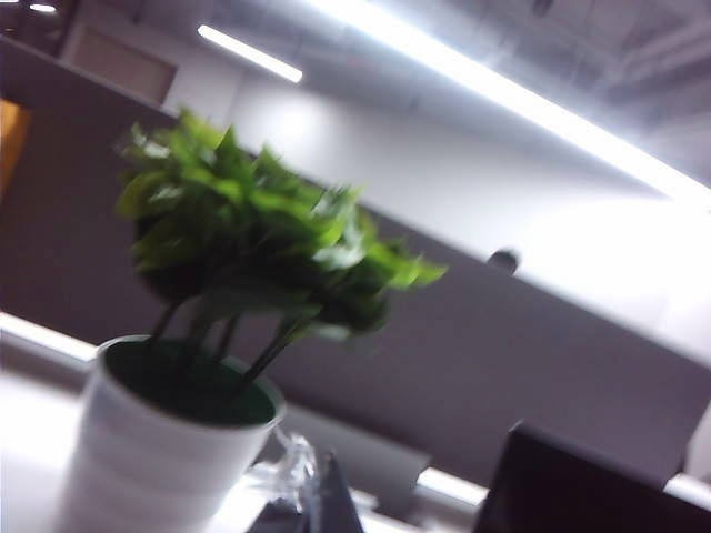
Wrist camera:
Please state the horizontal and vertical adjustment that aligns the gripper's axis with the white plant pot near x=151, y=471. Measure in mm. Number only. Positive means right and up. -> (-144, -223)
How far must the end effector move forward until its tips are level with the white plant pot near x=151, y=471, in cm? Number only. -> 18.0
